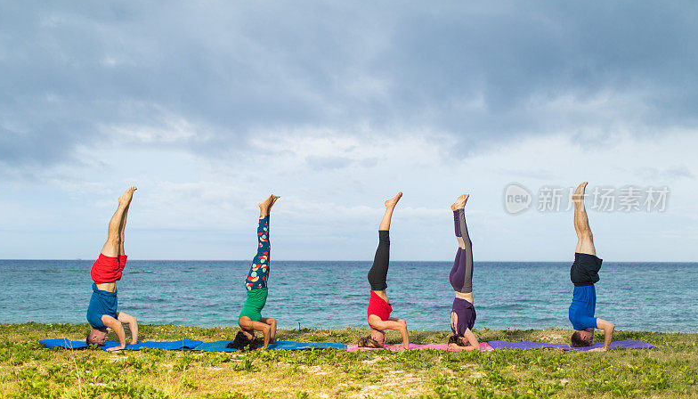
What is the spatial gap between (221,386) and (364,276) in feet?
235

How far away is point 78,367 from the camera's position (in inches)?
306

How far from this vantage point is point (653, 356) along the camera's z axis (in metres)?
8.45

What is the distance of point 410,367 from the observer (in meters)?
7.79

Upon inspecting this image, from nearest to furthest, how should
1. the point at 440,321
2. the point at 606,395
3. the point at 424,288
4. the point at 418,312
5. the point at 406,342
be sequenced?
1. the point at 606,395
2. the point at 406,342
3. the point at 440,321
4. the point at 418,312
5. the point at 424,288

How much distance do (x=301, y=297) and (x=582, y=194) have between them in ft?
96.7

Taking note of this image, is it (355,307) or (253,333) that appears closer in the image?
(253,333)

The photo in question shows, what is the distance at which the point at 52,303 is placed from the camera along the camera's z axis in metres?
31.4

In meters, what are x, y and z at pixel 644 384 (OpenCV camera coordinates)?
(4.26, 2.67, 6.53)

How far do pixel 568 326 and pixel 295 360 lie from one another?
19188 mm

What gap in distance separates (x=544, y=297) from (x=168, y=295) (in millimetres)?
32643

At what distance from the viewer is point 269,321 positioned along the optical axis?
34.0ft

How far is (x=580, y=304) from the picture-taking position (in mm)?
10307

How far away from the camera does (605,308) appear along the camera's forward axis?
3103cm

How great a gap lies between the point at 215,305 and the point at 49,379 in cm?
2502

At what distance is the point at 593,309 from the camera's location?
10333 millimetres

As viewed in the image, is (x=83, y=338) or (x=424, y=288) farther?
(x=424, y=288)

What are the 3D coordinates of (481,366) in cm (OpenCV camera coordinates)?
(225, 284, 768)

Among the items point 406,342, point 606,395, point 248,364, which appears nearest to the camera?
point 606,395

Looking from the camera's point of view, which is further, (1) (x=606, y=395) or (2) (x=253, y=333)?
(2) (x=253, y=333)

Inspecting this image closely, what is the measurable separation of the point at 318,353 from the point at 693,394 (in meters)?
5.94

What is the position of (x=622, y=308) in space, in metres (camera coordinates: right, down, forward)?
(18.59, 7.43, 30.71)

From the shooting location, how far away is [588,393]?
20.6 ft
